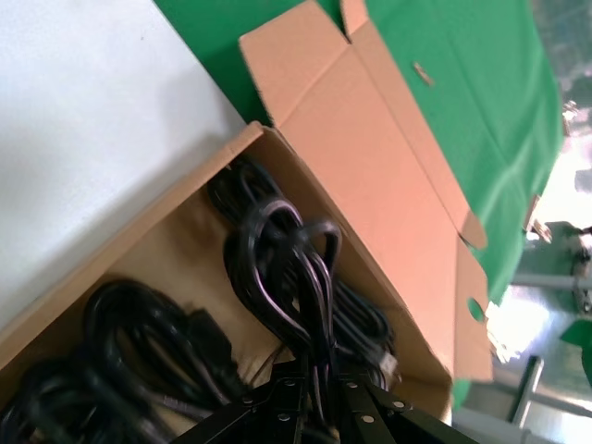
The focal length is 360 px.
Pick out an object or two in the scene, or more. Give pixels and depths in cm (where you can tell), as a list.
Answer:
- full box (388, 194): 28.8 cm
- cable (288, 268)

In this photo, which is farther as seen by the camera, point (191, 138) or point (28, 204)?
point (191, 138)

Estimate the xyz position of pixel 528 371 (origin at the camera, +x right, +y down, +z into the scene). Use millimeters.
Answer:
(1400, 894, 2175)

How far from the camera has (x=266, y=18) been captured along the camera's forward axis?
0.266 m

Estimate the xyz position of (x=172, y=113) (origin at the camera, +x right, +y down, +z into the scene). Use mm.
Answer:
(-75, -67, 217)

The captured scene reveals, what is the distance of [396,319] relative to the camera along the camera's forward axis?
10.34 inches

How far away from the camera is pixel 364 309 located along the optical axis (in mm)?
236

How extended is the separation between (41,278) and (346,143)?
19.9cm

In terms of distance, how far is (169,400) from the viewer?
0.179 m

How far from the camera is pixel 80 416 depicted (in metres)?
0.153

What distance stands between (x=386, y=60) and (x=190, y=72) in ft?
0.685

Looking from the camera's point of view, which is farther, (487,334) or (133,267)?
(487,334)

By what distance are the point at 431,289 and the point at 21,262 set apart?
0.904ft

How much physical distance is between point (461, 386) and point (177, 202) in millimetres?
378

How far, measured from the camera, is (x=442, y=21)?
1.384 ft

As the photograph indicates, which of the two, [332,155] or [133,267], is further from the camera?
[332,155]

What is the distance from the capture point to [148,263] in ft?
0.668

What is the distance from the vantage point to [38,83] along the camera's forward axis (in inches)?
6.93
